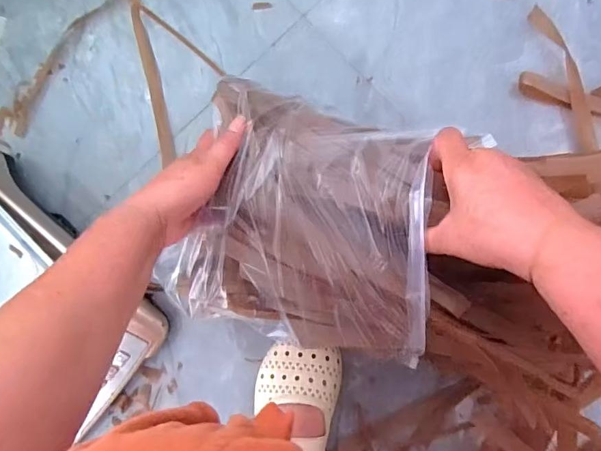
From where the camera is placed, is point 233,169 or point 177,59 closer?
point 233,169

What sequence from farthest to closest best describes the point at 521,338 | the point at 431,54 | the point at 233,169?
the point at 431,54 > the point at 233,169 > the point at 521,338

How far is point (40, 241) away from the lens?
478 millimetres

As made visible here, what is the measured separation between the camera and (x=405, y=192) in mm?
328

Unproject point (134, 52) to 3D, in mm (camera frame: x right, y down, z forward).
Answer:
(-220, -229, 568)

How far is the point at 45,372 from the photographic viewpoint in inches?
10.05

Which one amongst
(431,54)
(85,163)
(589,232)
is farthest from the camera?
(85,163)

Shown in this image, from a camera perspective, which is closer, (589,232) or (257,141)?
(589,232)

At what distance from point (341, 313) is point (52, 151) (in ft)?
1.500

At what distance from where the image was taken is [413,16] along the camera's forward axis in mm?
523

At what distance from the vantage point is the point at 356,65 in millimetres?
527

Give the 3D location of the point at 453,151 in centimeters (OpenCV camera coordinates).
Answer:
(10.9, -5.2, 30.4)

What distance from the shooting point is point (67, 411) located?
27.3 cm

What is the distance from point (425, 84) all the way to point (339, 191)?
0.257 meters

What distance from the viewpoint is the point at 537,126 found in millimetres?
487

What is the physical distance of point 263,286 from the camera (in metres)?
0.396

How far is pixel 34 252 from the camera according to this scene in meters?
0.467

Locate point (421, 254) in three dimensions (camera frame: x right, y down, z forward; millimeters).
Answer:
(92, 22, 327)

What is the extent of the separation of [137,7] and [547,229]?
0.550 meters

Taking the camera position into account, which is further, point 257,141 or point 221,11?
point 221,11

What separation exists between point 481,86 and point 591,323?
36.5cm

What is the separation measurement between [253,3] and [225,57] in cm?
8.2

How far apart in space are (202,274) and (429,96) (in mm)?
336
